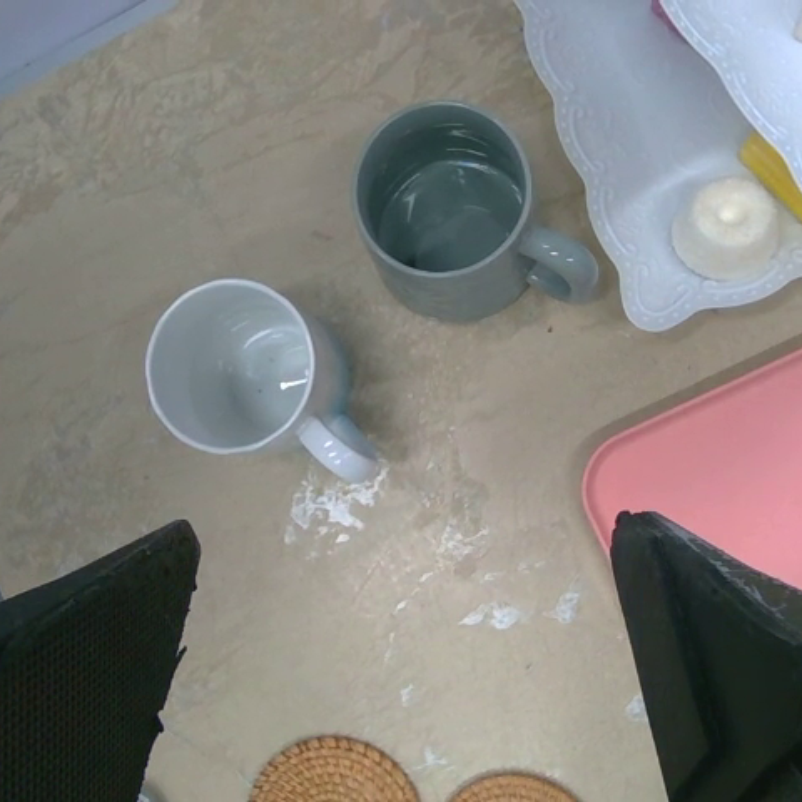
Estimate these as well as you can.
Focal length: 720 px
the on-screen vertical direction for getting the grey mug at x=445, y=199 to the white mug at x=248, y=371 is down
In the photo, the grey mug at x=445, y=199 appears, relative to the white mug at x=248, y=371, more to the right.
